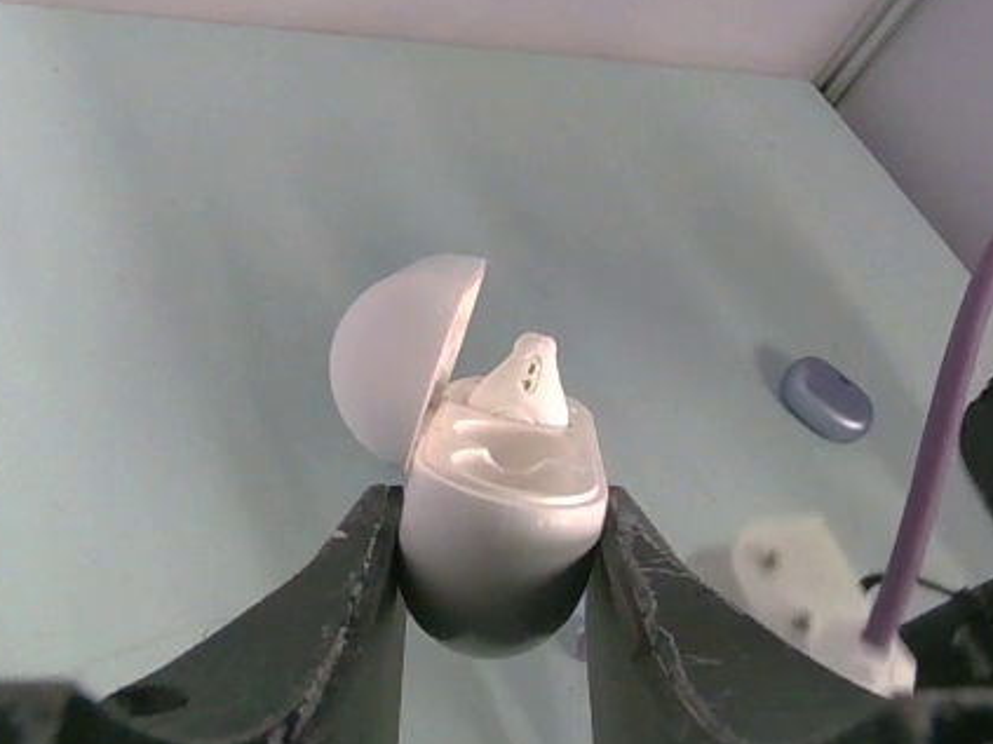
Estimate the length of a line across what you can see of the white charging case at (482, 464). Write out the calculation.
Physical size ≈ 4.8 cm
Endpoints: (411, 266), (544, 637)
Size in pixels = √((544 − 411)² + (637 − 266)²) = 394 px
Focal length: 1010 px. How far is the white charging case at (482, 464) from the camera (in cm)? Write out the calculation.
Depth = focal length × physical size / size in pixels = 1010 × 4.8 / 394 = 12.3 cm
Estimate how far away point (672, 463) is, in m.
0.578
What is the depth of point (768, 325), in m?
0.706
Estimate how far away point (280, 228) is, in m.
0.558
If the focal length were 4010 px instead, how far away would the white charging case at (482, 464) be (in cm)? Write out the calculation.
Depth = focal length × physical size / size in pixels = 4010 × 4.8 / 394 = 48.9 cm
